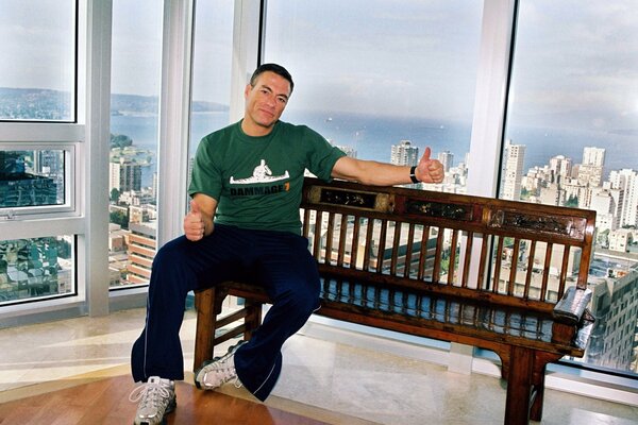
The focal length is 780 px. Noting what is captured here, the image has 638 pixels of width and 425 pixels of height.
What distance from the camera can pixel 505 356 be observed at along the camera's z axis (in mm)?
2732

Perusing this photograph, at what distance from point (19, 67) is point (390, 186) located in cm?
181

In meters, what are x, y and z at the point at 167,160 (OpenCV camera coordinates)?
(-0.81, -0.28, 4.18)

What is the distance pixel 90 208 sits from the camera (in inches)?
153

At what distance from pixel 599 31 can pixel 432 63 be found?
0.73m

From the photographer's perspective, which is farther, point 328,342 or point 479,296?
point 328,342

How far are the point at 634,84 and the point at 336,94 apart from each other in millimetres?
1361

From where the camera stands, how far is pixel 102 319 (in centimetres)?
394

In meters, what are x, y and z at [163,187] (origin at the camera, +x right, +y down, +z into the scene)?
(-0.84, -0.13, 4.18)

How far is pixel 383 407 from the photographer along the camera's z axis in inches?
123

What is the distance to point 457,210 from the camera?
3.21m

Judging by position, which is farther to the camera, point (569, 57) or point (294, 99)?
point (294, 99)

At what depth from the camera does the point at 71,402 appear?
2982mm

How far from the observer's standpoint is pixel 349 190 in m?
3.39

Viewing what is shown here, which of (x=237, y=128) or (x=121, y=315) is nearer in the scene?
(x=237, y=128)

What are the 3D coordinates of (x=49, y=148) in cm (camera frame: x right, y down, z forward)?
(-130, -31, 376)

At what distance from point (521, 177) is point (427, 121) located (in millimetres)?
497

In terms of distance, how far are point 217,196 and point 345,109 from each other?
0.94 metres

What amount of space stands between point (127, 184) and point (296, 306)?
1590 mm

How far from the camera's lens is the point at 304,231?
349 centimetres

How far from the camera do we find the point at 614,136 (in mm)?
3213
